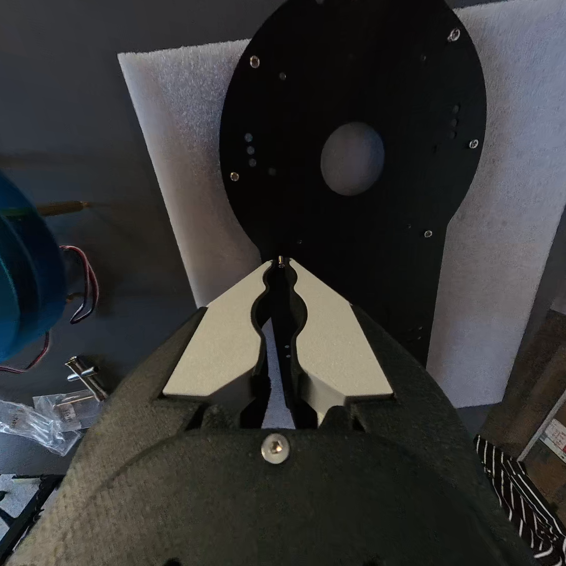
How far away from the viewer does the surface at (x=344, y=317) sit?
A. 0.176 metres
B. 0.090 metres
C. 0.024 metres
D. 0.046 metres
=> B. 0.090 metres
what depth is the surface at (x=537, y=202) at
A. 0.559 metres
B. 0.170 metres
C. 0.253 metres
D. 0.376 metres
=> B. 0.170 metres
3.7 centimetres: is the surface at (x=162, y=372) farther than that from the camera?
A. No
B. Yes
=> B. Yes
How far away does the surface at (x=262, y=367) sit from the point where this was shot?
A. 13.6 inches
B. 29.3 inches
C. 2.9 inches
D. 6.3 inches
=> C. 2.9 inches
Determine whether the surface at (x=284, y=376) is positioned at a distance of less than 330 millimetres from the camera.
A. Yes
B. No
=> A. Yes
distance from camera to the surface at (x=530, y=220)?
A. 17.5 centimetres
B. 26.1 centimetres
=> A. 17.5 centimetres
